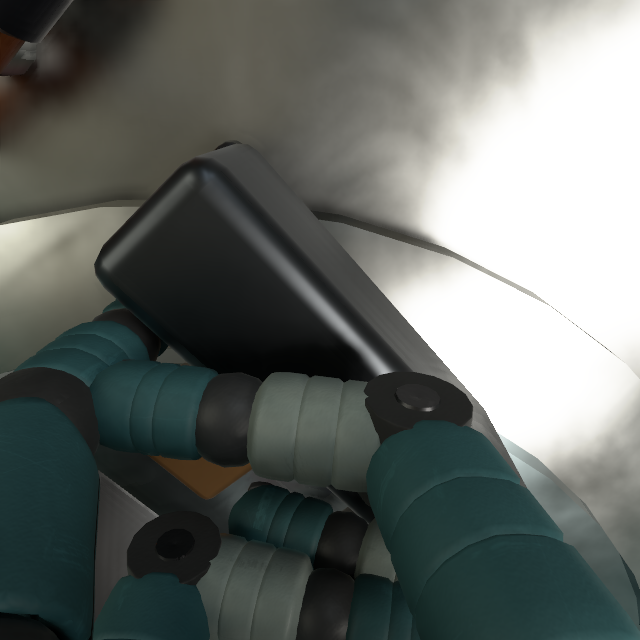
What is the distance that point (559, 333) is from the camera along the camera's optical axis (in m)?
0.180

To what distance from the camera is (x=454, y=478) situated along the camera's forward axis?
0.195ft

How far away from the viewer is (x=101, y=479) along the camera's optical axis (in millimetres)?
173

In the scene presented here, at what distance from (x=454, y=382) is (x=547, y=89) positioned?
0.110 m

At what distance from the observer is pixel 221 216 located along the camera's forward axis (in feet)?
0.279

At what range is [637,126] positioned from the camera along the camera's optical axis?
0.170 m

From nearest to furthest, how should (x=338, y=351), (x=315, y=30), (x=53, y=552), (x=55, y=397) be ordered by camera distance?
(x=53, y=552) → (x=55, y=397) → (x=338, y=351) → (x=315, y=30)

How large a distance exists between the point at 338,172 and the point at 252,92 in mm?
41

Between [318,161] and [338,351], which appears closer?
[338,351]

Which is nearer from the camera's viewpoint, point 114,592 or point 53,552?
point 53,552

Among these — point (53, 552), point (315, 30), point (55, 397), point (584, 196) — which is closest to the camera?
point (53, 552)

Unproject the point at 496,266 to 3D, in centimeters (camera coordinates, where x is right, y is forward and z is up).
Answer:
(7.1, 19.1, 2.2)

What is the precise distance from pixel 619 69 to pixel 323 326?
15.2 centimetres

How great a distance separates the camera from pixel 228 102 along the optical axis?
169 millimetres

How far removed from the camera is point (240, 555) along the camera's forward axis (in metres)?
0.091

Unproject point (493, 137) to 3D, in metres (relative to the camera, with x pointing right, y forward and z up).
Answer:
(0.063, 0.172, 0.066)

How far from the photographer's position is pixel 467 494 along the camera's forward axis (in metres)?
0.056

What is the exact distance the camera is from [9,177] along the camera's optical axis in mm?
180

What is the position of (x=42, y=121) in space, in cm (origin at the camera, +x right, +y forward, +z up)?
(-10.1, 17.2, 7.2)

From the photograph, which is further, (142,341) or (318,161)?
(318,161)

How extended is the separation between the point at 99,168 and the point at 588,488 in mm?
235

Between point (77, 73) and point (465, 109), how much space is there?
0.137 meters

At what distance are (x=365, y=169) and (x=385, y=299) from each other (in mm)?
64
